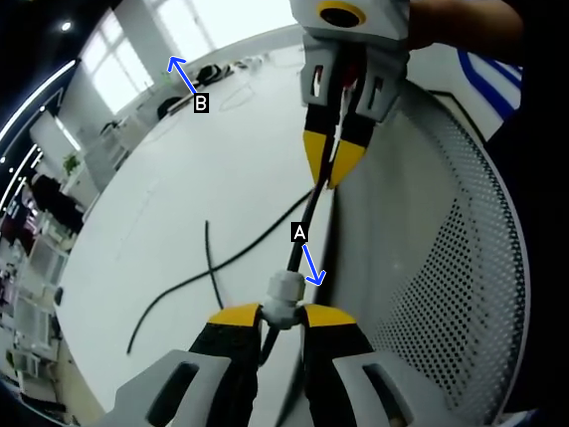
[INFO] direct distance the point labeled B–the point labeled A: 309.4 cm
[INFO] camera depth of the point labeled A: 29.4 cm
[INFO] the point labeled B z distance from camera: 191.7 cm
